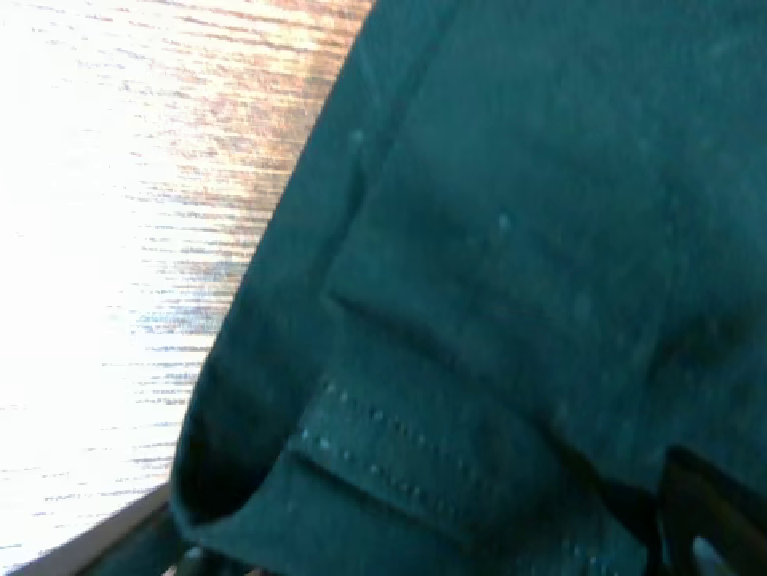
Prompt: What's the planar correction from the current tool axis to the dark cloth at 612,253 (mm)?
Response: 35 to the right, 29 up

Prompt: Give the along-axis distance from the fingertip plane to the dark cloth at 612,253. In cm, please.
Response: 3.6

